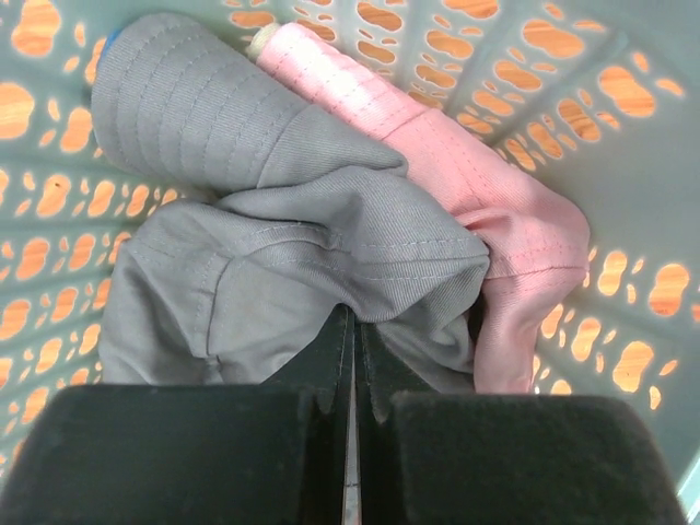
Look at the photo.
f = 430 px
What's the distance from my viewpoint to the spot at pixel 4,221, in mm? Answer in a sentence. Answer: Along the camera's viewing axis, the spot at pixel 4,221 is 118mm out.
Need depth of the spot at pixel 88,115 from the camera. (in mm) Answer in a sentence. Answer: The spot at pixel 88,115 has a depth from the camera of 127mm.
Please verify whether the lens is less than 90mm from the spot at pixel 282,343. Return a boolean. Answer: False
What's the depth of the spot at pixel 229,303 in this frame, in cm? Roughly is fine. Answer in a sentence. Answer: The spot at pixel 229,303 sits 16cm from the camera.
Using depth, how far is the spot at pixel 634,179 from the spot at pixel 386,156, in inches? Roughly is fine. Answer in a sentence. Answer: From the spot at pixel 634,179 to the spot at pixel 386,156 it is 3in.
